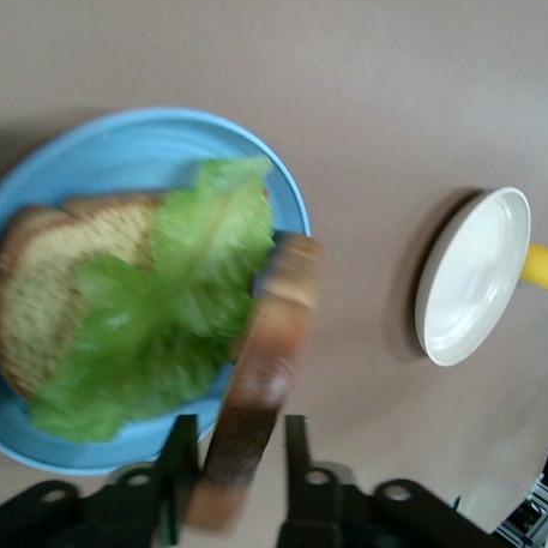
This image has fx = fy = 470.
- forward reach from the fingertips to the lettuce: 8.1 cm
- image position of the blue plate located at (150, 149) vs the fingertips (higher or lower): higher
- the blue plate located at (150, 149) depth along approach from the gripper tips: 7.0 cm
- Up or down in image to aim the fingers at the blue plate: up
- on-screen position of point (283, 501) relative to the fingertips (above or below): below
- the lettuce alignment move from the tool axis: left by 5.0 cm and up by 1.9 cm
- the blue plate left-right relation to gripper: left
